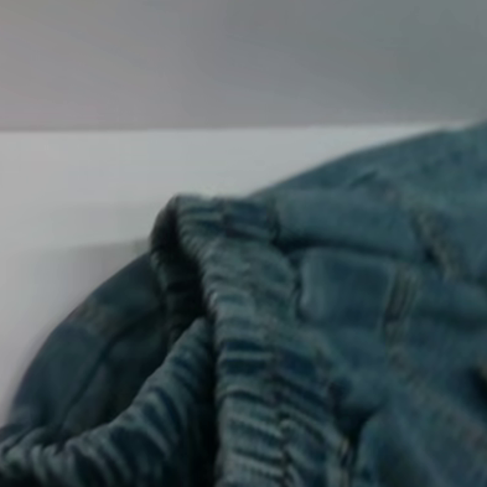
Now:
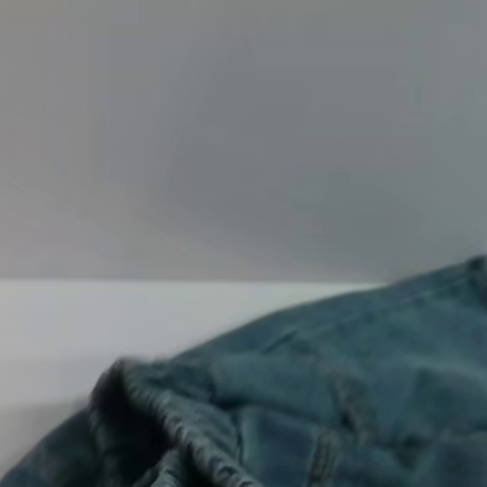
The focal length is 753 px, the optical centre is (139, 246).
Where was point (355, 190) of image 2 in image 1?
[447, 13]
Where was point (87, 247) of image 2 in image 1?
[148, 84]
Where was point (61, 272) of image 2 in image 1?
[120, 113]
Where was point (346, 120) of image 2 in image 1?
out of view
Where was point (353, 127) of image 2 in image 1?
out of view
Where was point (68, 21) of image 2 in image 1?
out of view
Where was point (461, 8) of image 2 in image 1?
out of view
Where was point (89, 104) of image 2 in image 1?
out of view
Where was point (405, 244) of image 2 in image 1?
out of view
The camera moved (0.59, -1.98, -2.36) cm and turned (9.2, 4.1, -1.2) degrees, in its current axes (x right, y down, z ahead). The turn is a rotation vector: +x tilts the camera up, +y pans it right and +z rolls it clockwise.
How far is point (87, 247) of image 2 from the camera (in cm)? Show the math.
Match in image 1: (148, 84)
Lens distortion: small
With the camera's turn undone = (148, 84) rotated by (-9.2, -4.1, 1.2) degrees = (96, 207)
Parallax in y = 207 - 247 = -40 px
Pixels from centre = 207 - 246 = -39 px
Depth = (focal length * move down - pixels from centre * move ahead) / parallax = (753 * (-1.98) - (-39) * (-2.36)) / (-40) = (-1490.94 - 92.04) / (-40) = -1582.98 / (-40) = 39.6 cm
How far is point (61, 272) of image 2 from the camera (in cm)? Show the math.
Match in image 1: (120, 113)
Lens distortion: small
With the camera's turn undone = (120, 113) rotated by (-9.2, -4.1, 1.2) degrees = (68, 234)
Parallax in y = 234 - 272 = -38 px
Pixels from centre = 234 - 246 = -12 px
Depth = (focal length * move down - pixels from centre * move ahead) / parallax = (753 * (-1.98) - (-12) * (-2.36)) / (-38) = (-1490.94 - 28.32) / (-38) = -1519.26 / (-38) = 40.0 cm
